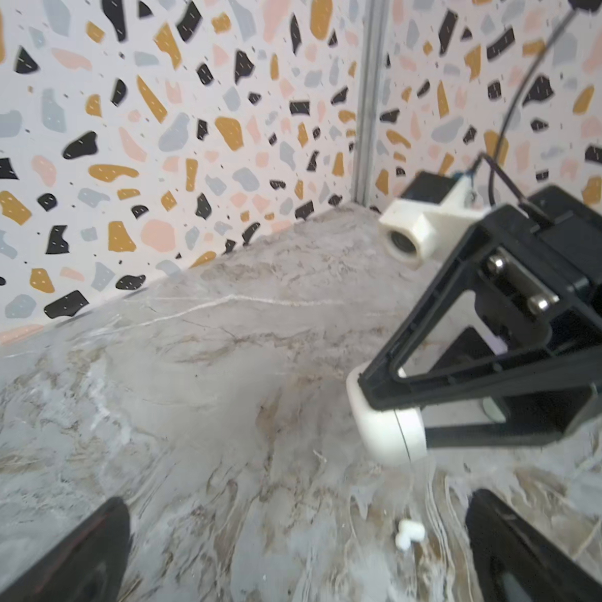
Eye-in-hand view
<question>If someone wants to set a spoon beside the earbud at (408, 533) on the same side as the gripper, which side, left or right, in the camera's view should they use?</question>
<answer>left</answer>
<question>Which way should the camera pan to bring the earbud at (408, 533) to the centre of the view, left or right?</question>
<answer>right</answer>
